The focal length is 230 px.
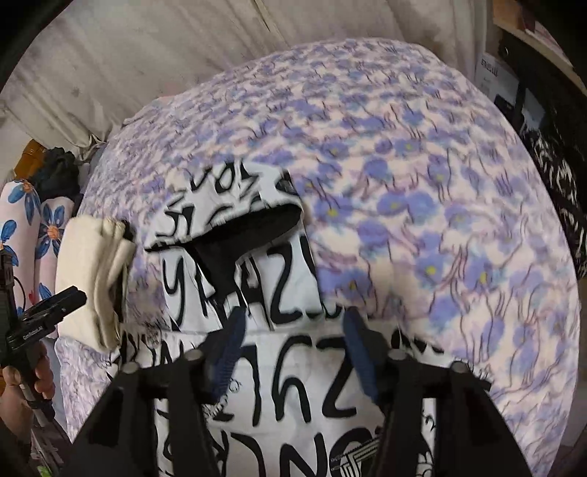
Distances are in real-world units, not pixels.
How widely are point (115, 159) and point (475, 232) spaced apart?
3.563 ft

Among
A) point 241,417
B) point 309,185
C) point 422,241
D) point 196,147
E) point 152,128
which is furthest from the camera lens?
point 152,128

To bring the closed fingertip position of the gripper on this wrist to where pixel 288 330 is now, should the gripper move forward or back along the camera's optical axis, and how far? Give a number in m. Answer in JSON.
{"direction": "forward", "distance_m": 0.137}

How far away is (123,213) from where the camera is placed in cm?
45.8

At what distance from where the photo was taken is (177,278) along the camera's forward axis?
314mm

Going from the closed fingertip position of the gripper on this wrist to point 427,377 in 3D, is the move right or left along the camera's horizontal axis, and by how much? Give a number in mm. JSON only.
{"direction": "right", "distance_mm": 48}

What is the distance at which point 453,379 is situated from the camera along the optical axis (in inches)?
2.16

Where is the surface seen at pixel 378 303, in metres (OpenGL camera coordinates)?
(0.105, -0.064, -0.263)

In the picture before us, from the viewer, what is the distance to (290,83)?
0.459 m

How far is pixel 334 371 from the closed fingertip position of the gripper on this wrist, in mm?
146

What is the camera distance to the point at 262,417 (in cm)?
21.9

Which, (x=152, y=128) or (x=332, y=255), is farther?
(x=152, y=128)

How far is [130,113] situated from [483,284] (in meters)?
1.497

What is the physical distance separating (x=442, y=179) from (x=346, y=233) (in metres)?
0.184

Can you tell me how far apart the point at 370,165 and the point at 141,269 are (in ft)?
1.545

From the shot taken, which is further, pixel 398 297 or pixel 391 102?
pixel 391 102

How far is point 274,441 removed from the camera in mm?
206

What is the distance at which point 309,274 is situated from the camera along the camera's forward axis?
0.910 ft

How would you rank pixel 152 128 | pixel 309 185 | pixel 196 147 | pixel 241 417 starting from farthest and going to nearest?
pixel 152 128 > pixel 196 147 > pixel 309 185 > pixel 241 417

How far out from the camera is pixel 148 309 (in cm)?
34.9

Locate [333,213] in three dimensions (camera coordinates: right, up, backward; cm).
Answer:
(5.5, 5.5, -31.2)

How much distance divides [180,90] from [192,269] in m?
1.011

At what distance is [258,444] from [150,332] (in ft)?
0.830

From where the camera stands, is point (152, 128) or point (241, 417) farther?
point (152, 128)

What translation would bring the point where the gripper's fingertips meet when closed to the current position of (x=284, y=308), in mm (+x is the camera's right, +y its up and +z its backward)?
(-15, -34, -150)

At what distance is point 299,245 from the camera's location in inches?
11.53

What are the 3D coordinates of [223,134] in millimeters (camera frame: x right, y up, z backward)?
(-159, 263, -437)
